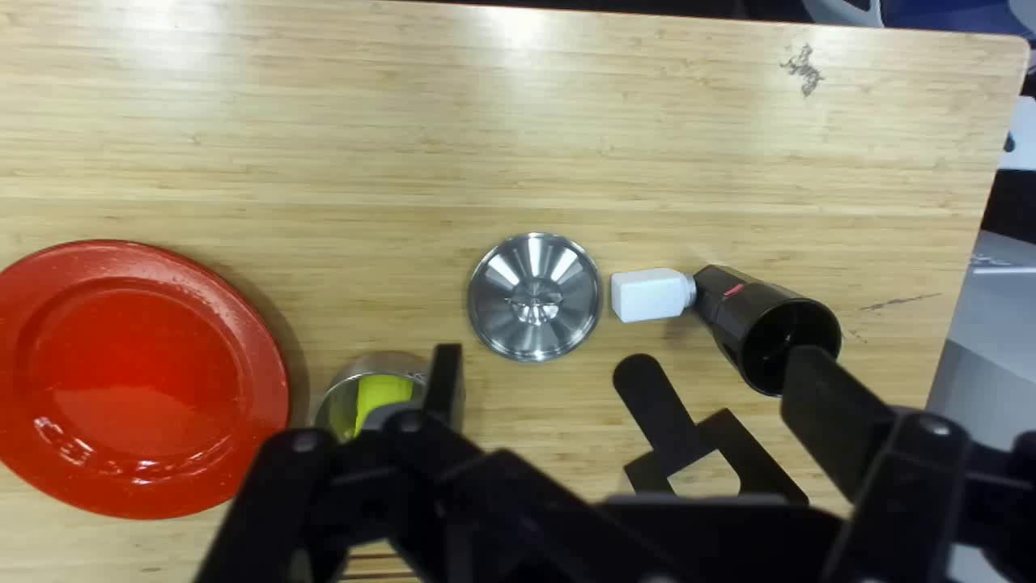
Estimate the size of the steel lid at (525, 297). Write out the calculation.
Actual size ≈ 11.8 cm
Opposite edges: (467, 297), (601, 297)
Apparent size = 601 − 467 = 134 px
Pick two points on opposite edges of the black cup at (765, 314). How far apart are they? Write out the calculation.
Actual size ≈ 7.5 cm
Opposite edges: (719, 348), (796, 293)
Apparent size = √((796 − 719)² + (348 − 293)²) = 95 px
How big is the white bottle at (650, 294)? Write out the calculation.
Actual size ≈ 7.2 cm
Opposite edges: (611, 299), (696, 290)
Apparent size = √((696 − 611)² + (299 − 290)²) = 85 px
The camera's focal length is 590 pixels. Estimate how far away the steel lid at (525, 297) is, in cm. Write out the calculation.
Distance = focal length × actual size ÷ apparent size = 590 × 11.8 ÷ 134 = 52.0 cm
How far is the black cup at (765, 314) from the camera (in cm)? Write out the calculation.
Distance = focal length × actual size ÷ apparent size = 590 × 7.5 ÷ 95 = 46.6 cm
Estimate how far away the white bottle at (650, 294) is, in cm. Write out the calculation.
Distance = focal length × actual size ÷ apparent size = 590 × 7.2 ÷ 85 = 50.0 cm
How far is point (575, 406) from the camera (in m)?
0.57
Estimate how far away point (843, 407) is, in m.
0.13
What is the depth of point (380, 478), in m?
0.11
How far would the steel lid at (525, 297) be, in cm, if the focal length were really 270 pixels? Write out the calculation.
Distance = focal length × actual size ÷ apparent size = 270 × 11.8 ÷ 134 = 23.8 cm
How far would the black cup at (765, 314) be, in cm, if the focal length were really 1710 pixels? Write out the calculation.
Distance = focal length × actual size ÷ apparent size = 1710 × 7.5 ÷ 95 = 135.0 cm
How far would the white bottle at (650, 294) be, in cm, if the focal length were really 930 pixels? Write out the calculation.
Distance = focal length × actual size ÷ apparent size = 930 × 7.2 ÷ 85 = 78.8 cm
